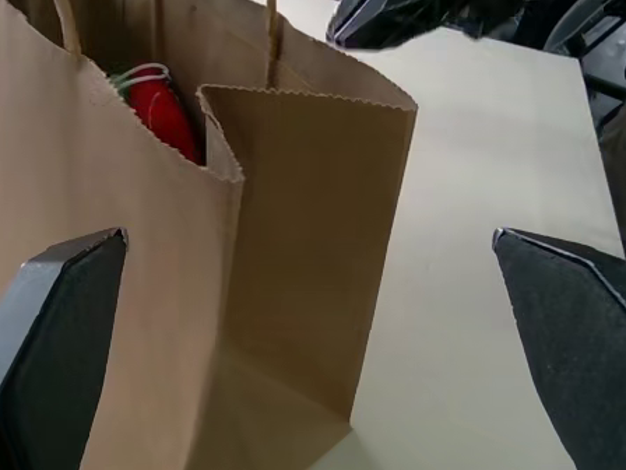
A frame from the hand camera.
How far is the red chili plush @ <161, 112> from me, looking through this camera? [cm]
19 cm

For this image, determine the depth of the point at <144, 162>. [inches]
5 in

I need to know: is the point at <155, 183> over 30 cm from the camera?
No

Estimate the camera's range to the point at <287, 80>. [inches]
7 in

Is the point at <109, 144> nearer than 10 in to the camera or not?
Yes

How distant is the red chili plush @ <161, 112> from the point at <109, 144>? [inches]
2 in

